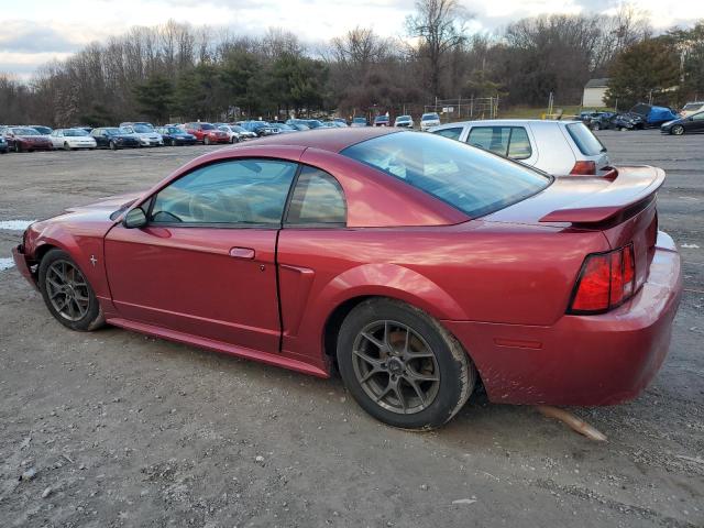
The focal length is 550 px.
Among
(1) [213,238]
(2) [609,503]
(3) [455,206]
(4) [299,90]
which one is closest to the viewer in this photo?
(2) [609,503]

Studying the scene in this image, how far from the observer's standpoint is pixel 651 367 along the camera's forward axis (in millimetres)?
2430

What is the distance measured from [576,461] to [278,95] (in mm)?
69817

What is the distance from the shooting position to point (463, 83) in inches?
2933

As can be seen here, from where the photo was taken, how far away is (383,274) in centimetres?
261

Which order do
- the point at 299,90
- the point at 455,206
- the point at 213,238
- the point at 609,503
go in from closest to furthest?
the point at 609,503 → the point at 455,206 → the point at 213,238 → the point at 299,90

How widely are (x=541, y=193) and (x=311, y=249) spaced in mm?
1378

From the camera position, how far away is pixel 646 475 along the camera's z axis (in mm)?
2414

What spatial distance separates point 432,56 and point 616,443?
7777 centimetres

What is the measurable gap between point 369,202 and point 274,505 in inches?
58.2

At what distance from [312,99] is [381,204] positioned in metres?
68.5

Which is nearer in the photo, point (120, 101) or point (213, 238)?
point (213, 238)

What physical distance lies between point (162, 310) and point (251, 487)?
1537 millimetres

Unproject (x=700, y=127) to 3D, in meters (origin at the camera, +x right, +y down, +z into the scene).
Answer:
(18.41, -7.24, 28.98)

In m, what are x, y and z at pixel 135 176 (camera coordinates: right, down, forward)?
(-6.69, -2.71, 16.97)

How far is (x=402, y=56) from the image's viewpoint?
256 ft

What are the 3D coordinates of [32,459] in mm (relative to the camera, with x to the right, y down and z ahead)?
(-1590, 972, 2729)

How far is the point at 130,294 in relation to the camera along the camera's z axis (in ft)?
12.3

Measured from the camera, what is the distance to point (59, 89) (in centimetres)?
7562

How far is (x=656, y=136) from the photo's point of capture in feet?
96.8

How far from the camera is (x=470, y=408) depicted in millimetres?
3018

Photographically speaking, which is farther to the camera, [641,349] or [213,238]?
[213,238]

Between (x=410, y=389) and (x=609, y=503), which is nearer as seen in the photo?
(x=609, y=503)
